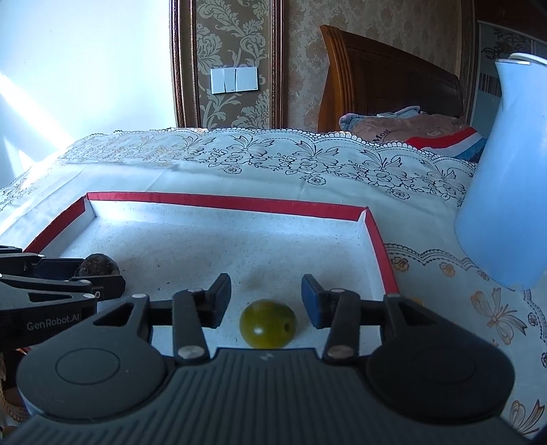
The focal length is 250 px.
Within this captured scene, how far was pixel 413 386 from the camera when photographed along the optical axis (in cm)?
3.9

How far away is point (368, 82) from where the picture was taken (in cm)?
100.9

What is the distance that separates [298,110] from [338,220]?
0.940 m

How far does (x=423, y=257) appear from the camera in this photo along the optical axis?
214 millimetres

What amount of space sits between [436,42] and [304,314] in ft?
7.477

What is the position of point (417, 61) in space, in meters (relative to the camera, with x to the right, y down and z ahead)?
(0.996, -1.010, 1.217)

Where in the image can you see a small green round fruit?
(267,323)

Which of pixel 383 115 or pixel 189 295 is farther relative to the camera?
pixel 383 115

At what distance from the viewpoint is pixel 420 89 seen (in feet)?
4.167

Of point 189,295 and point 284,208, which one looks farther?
point 284,208

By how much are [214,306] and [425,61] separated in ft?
6.487

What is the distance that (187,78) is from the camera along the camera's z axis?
0.711 metres

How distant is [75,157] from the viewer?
47.0 centimetres

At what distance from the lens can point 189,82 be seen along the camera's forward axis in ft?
2.363

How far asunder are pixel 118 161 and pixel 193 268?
0.344m

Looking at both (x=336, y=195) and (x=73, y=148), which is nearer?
(x=336, y=195)

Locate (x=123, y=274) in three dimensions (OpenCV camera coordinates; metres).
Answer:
(-0.126, 0.051, 0.198)

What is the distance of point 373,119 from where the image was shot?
961mm
